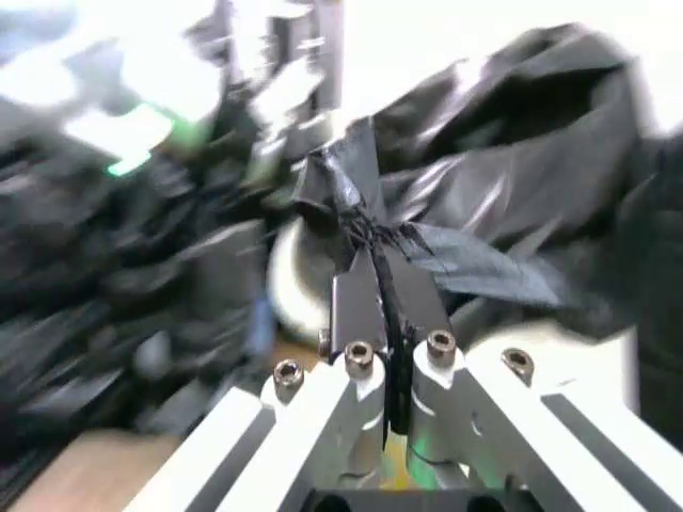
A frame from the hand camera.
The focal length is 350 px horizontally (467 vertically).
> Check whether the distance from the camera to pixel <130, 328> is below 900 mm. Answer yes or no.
yes
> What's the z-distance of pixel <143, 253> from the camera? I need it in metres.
0.757 m
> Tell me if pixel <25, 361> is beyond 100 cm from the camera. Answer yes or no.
no
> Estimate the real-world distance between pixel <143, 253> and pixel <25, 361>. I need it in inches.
9.8 in
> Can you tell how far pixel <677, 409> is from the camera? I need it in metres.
0.332 m
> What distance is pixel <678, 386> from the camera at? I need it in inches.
12.9 in
